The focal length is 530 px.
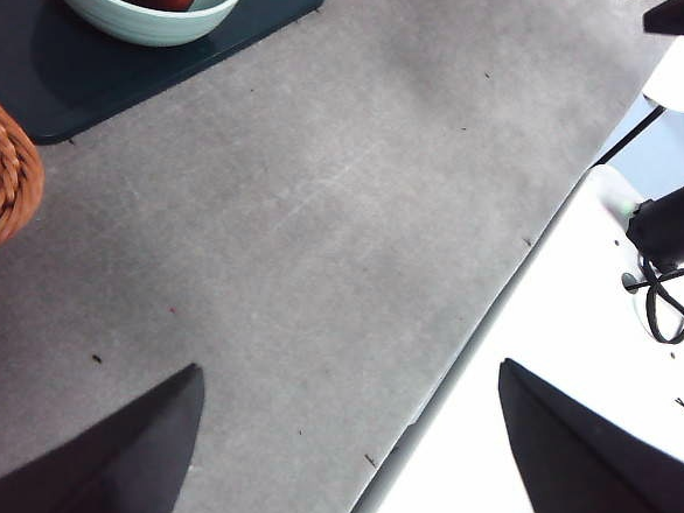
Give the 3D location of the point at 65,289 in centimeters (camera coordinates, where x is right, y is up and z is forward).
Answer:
(-13.9, -1.7, 27.2)

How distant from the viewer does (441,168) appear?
1.352 ft

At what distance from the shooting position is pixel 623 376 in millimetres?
420

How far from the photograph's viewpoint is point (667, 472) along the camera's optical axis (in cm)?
7.5

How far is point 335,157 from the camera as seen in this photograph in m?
0.37

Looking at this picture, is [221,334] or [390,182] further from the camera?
[390,182]

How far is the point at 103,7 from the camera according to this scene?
0.28 metres

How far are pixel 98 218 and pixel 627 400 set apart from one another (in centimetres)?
39.7

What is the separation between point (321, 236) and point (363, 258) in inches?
1.28

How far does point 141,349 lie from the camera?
0.28 metres

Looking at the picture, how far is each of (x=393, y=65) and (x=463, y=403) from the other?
26.6 cm

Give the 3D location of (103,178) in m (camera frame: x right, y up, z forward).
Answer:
(-0.133, 0.043, 0.299)

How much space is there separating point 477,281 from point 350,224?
0.351 ft

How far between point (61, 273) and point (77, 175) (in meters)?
0.06

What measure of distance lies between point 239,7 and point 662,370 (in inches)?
17.34

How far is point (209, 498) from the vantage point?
269 mm

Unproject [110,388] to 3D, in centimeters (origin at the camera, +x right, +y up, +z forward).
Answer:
(-11.4, -6.5, 26.6)

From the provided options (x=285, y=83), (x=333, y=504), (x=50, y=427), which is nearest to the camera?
(x=50, y=427)

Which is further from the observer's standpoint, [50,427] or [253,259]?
[253,259]

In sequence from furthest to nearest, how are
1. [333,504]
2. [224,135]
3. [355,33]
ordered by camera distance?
[355,33] > [224,135] > [333,504]

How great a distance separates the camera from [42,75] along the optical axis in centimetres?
30.0

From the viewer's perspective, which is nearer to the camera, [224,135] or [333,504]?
[333,504]

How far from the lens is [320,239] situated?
34.5 centimetres
